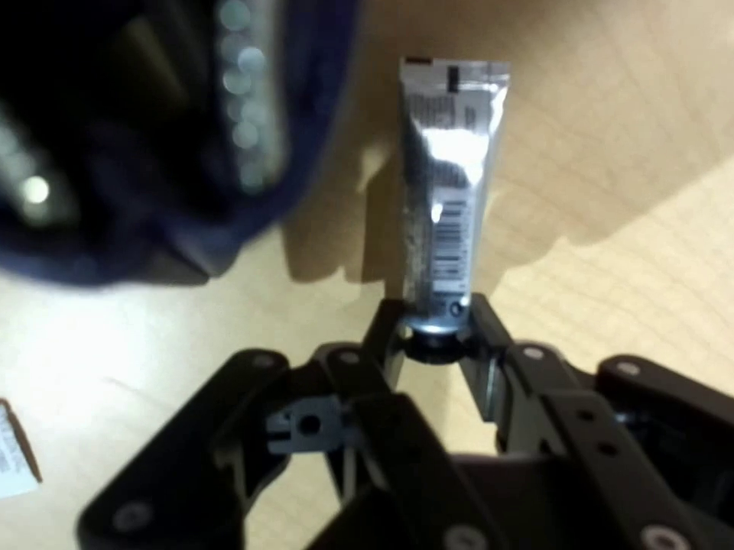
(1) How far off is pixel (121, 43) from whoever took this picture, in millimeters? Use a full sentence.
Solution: Pixel (121, 43) appears at a camera distance of 137 mm.
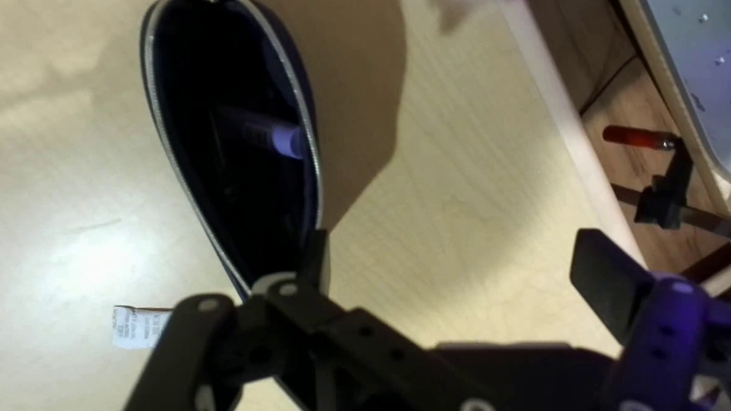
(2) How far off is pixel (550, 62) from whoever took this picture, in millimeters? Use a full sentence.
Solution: Pixel (550, 62) appears at a camera distance of 339 mm.
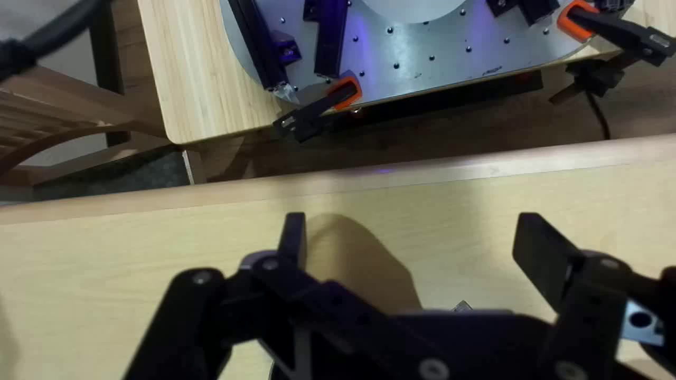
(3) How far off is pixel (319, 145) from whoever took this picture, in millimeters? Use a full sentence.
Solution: Pixel (319, 145) appears at a camera distance of 1218 mm.
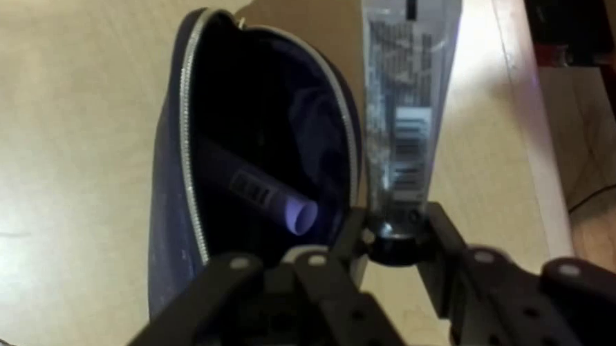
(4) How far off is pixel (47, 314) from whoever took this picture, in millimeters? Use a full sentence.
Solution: Pixel (47, 314) appears at a camera distance of 304 mm.
